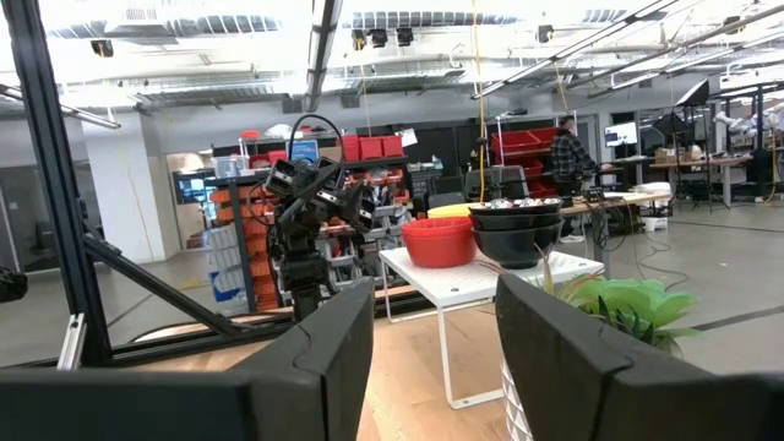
the red bowl @ [439, 243] along-axis offset from fingertips (meters): 0.41
required lateral move for the potted plant: right
the potted plant depth along approach from the jaw tips (meters): 0.15
the red bowl @ [439, 243] left or right of hand: right
